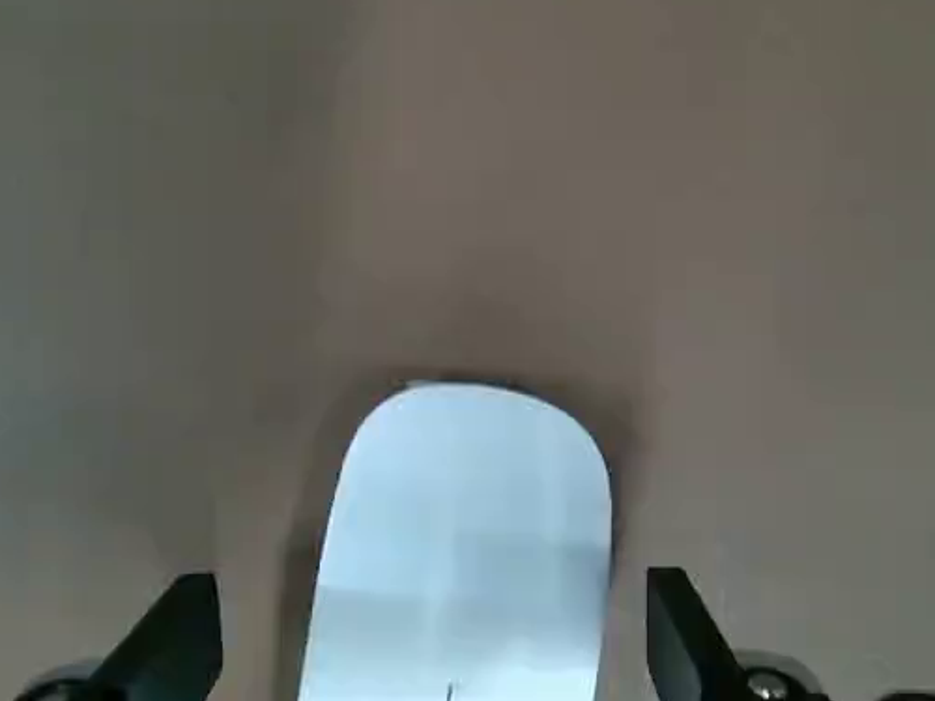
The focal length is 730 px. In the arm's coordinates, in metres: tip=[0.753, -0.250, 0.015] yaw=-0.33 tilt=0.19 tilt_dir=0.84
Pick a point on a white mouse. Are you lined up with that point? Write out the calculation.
White mouse: pixel (460, 554)
Going straight down, the gripper lands at: (439, 576)
Gap right in the image ≈ 0.005 m
Gap up in the image ≈ 0.008 m
Image right, in the arm's axes = (cos(yaw), sin(yaw)) = (cos(-0.33), sin(-0.33)) = (0.946, -0.324)
Image up, in the arm's axes = (-sin(yaw), cos(yaw)) = (0.324, 0.946)
Move = gap right · image right + gap up · image up = 0.005 · (0.946, -0.324) + 0.008 · (0.324, 0.946) = (0.007, 0.006) m
New position = tip + move = (0.753, -0.250) + (0.007, 0.006) = (0.760, -0.244) m
Length of the move = √(0.007² + 0.006²) = 0.009 m
Lined up (within 0.02 m)? 0.009 < 0.02, so yes
